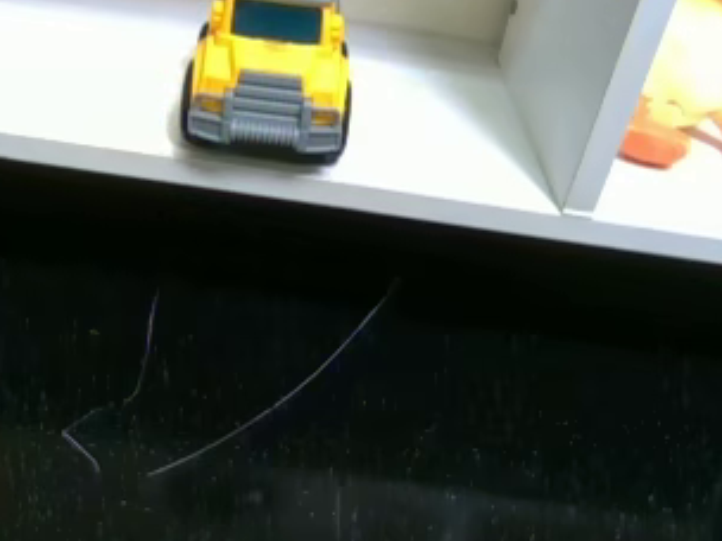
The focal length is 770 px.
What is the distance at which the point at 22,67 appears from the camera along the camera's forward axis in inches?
12.94

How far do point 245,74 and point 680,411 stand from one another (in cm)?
25.2

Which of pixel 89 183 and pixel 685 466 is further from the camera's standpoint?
pixel 89 183

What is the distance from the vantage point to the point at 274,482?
0.942 feet

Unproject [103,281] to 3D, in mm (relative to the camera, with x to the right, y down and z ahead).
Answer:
(-126, 5, 367)

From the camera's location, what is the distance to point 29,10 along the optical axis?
385 mm

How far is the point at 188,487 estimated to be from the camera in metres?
0.277

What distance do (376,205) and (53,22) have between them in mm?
206

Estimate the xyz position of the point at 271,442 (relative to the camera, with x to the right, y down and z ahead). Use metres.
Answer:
(-0.036, 0.068, 0.304)

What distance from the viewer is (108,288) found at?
363 millimetres

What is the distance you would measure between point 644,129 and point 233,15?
192 millimetres

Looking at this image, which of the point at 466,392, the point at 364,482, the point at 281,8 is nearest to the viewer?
the point at 281,8

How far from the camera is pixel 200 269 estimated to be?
15.34 inches

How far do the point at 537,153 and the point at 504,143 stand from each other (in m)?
0.015

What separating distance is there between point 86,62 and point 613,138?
230 millimetres

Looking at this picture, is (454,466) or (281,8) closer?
(281,8)

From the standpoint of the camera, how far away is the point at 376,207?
0.302 m

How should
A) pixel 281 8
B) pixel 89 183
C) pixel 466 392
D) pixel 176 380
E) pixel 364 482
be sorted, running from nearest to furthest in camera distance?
pixel 281 8 → pixel 364 482 → pixel 176 380 → pixel 466 392 → pixel 89 183

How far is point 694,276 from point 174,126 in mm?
324

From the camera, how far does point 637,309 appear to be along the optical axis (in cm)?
43.3

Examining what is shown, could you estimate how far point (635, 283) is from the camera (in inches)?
18.06

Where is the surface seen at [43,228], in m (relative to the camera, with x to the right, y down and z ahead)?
(-0.167, -0.022, 0.391)

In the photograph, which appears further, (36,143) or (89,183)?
(89,183)
